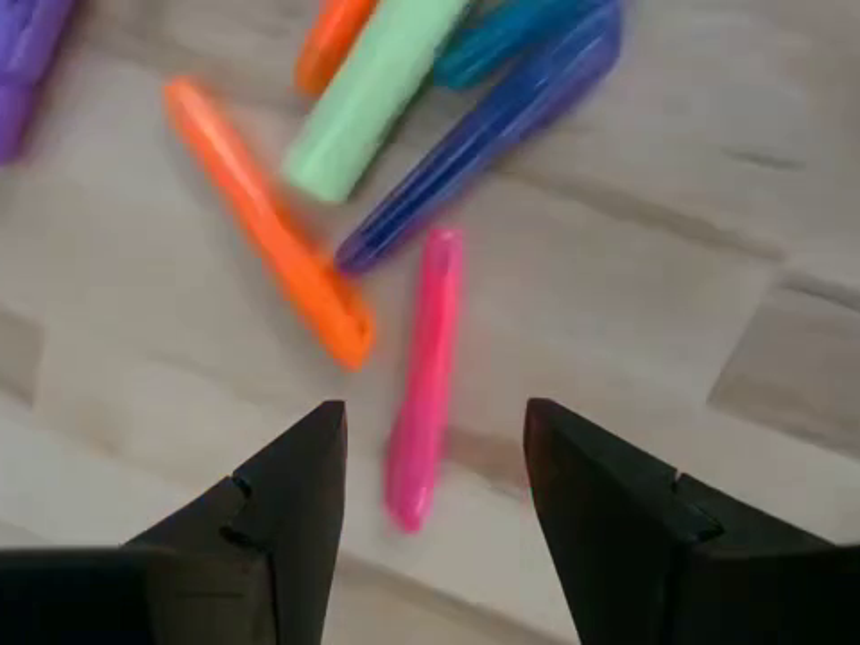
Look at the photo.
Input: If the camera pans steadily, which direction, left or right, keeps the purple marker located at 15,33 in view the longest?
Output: Left
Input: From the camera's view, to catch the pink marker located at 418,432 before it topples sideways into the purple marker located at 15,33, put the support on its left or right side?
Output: Left
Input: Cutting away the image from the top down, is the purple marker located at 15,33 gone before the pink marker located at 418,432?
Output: Yes
